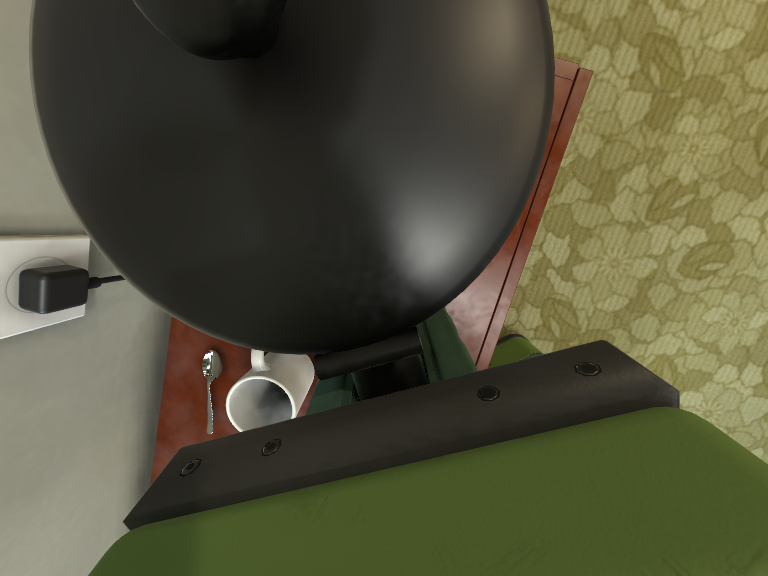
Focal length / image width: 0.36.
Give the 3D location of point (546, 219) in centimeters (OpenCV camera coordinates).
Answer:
(62.3, -26.2, 115.3)

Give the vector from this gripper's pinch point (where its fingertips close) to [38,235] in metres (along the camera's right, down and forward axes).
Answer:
(-0.296, -0.058, 0.068)

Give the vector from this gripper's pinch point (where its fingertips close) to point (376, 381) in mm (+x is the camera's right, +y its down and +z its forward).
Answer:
(-8, 15, -95)

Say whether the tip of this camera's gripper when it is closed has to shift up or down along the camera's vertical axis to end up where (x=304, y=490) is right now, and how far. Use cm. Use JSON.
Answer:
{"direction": "down", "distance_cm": 2.4}

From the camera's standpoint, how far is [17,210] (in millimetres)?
238

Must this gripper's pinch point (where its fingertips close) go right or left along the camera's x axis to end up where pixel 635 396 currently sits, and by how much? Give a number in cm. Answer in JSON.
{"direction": "right", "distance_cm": 3.9}

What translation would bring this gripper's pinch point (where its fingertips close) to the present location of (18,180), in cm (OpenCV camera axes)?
(-28.9, -9.7, 4.9)

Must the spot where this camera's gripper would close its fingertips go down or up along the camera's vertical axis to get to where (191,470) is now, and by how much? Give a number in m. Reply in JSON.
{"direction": "down", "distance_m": 0.029}

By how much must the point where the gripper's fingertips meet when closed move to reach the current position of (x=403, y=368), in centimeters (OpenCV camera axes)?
(0.1, 1.1, -9.4)

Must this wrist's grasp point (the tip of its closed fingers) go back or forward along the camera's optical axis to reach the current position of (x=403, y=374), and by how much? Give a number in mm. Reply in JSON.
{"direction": "back", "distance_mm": 94}

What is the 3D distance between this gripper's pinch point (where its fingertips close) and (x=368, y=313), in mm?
114

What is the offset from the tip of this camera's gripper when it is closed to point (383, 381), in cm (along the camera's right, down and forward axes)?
(-0.6, 1.5, -9.5)

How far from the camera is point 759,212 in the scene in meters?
1.127

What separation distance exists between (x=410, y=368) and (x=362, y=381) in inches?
0.60

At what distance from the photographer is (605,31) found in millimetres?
1030

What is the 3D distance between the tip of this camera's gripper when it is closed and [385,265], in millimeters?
119

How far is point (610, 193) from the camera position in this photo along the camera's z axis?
1129mm

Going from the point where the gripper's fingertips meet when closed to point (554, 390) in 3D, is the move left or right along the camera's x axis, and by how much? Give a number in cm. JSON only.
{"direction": "right", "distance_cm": 2.9}
